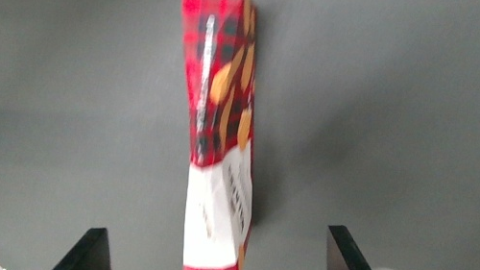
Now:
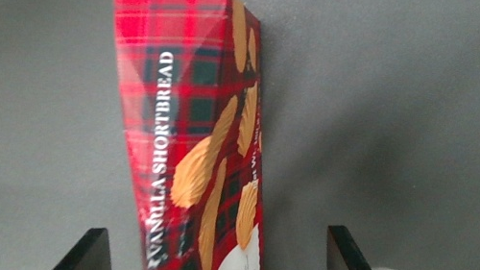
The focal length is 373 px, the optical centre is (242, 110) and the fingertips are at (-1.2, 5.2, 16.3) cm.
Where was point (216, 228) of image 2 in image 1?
[227, 130]
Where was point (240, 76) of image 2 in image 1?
[245, 37]
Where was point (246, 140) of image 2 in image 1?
[245, 81]
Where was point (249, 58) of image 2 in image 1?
[250, 28]
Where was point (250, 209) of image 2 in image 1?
[246, 127]
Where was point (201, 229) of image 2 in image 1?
[220, 122]
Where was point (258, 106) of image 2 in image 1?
[254, 60]
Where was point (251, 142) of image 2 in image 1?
[248, 83]
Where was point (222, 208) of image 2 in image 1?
[230, 118]
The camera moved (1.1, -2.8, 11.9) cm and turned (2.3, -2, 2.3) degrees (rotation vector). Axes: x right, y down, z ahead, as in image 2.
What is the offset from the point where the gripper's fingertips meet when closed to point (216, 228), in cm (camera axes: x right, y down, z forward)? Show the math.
Same point in image 1: (227, 130)
Lens distortion: small
Without the rotation = (227, 130) rotated by (-2.3, 2, -2.3) degrees = (241, 145)
Parallax in y = 145 - 228 = -83 px
Pixels from centre = 145 - 110 = 35 px
Depth = (focal length * move down - pixels from centre * move ahead) / parallax = (373 * (-2.8) - 35 * 11.9) / (-83) = (-1044.4 - 416.5) / (-83) = -1460.9 / (-83) = 17.6 cm
Right of the camera = (x - centre x) * depth / focal length = (216 - 242) * 17.6 / 373 = -1.2 cm
Down from the camera = (y - centre y) * depth / focal length = (228 - 110) * 17.6 / 373 = 5.6 cm
Offset = (right, down, depth) - fingertips = (-1.2, 5.6, 17.6) - (-1.2, 5.2, 16.3) = (0.0, 0.4, 1.3) cm
Would the fingertips close on that exact spot? maybe
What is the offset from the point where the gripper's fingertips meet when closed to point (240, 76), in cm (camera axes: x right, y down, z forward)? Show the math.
Same point in image 1: (245, 37)
Lens distortion: small, but the shift is too small to rely on once the turn is undone
Estimated depth ~ 16.3 cm
Right of the camera = (x - centre x) * depth / focal length = (240 - 242) * 16.3 / 373 = -0.1 cm
Down from the camera = (y - centre y) * depth / focal length = (76 - 110) * 16.3 / 373 = -1.5 cm
Offset = (right, down, depth) - fingertips = (-0.1, -1.5, 16.3) - (-1.2, 5.2, 16.3) = (1.1, -6.7, 0.0) cm
Would the fingertips close on that exact spot? no
